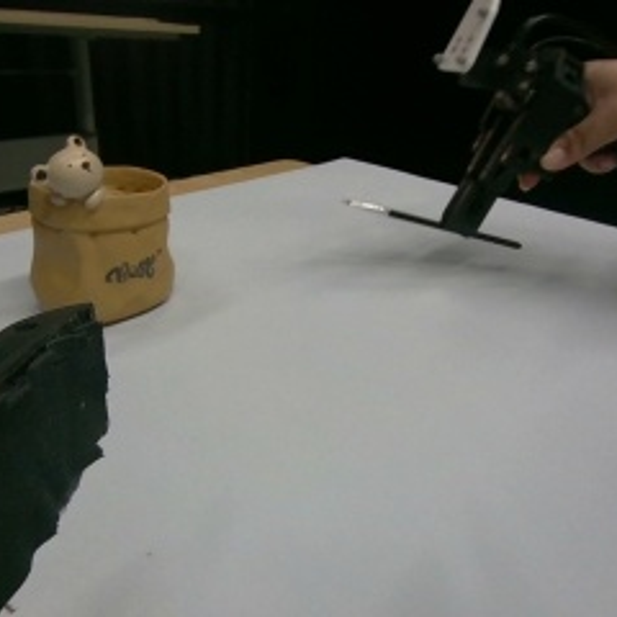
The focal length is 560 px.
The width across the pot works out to 7.3 cm.
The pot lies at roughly 30.7 cm from the camera.
